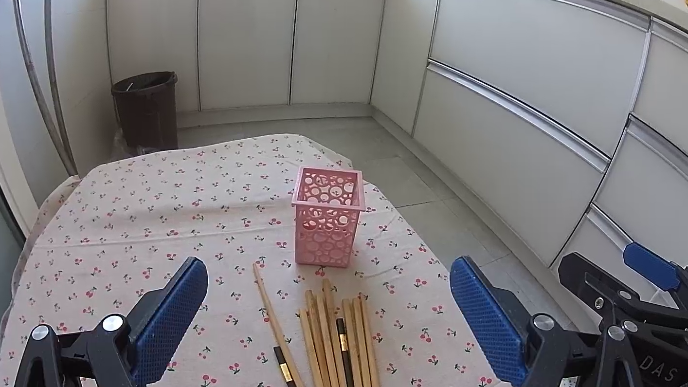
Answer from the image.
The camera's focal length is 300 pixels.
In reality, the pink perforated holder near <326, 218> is 7 cm wide.
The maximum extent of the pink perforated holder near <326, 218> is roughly 12 cm.
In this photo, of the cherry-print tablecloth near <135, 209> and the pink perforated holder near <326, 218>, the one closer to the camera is the pink perforated holder.
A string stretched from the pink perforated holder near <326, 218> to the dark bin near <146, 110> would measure 85 cm.
